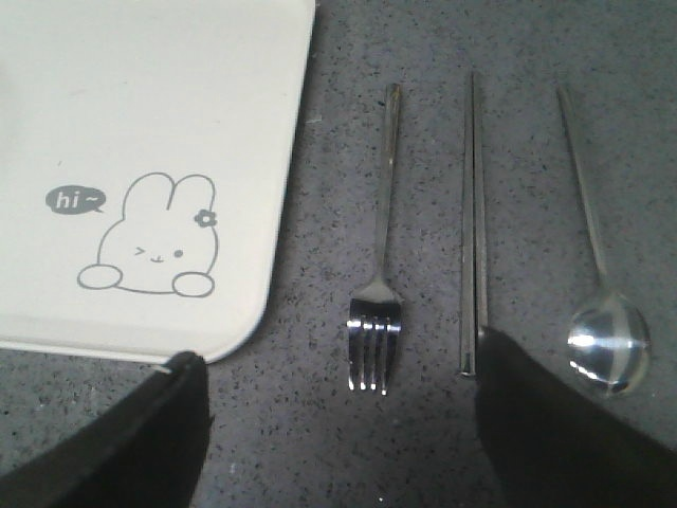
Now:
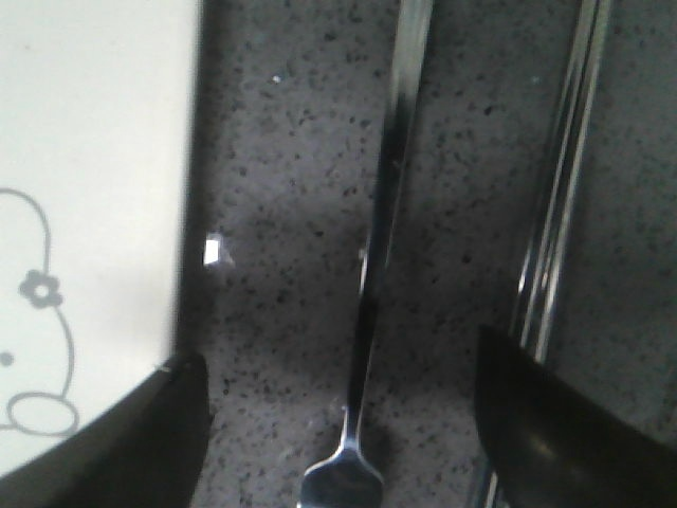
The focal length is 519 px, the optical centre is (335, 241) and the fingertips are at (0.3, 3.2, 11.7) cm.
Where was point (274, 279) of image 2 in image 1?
[330, 215]
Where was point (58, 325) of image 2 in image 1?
[212, 235]
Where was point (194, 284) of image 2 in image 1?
[287, 215]
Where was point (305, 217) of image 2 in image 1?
[346, 186]
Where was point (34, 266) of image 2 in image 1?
[204, 207]
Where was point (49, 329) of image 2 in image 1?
[206, 237]
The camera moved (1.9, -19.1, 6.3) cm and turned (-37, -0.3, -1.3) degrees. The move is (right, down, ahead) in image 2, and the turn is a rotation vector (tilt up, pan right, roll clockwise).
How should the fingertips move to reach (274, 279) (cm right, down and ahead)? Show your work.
Same point in image 1: (330, 215)
Lens distortion: small
With the camera's turn undone = (330, 215) rotated by (37, 0.3, 1.3) degrees = (337, -193)
Disparity in y = -193 - 279 = -472 px
Pixels from centre = -193 - 241 = -434 px
Depth = (focal length * move down - pixels from centre * move ahead) / disparity = (519 * (-19.1) - (-434) * 6.3) / (-472) = (-9912.9 - (-2734.2)) / (-472) = -7178.7 / (-472) = 15.2 cm
Right of the camera = (x - centre x) * depth / focal length = (274 - 335) * 15.2 / 519 = -1.8 cm
Down from the camera = (y - centre y) * depth / focal length = (279 - 241) * 15.2 / 519 = 1.1 cm
From the fingertips = (right, down, depth) - fingertips = (-1.8, 1.1, 15.2) - (0.3, 3.2, 11.7) = (-2.1, -2.1, 3.5) cm
Between the fingers? no
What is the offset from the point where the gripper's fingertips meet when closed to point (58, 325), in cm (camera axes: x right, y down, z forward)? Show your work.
Same point in image 1: (212, 235)
Lens distortion: small
With the camera's turn undone = (212, 235) rotated by (37, 0.3, 1.3) degrees = (188, -163)
Disparity in y = -163 - 325 = -488 px
Pixels from centre = -163 - 241 = -404 px
Depth = (focal length * move down - pixels from centre * move ahead) / disparity = (519 * (-19.1) - (-404) * 6.3) / (-488) = (-9912.9 - (-2545.2)) / (-488) = -7367.7 / (-488) = 15.1 cm
Right of the camera = (x - centre x) * depth / focal length = (58 - 335) * 15.1 / 519 = -8.1 cm
Down from the camera = (y - centre y) * depth / focal length = (325 - 241) * 15.1 / 519 = 2.4 cm
From the fingertips = (right, down, depth) - fingertips = (-8.1, 2.4, 15.1) - (0.3, 3.2, 11.7) = (-8.4, -0.8, 3.4) cm
Between the fingers? no
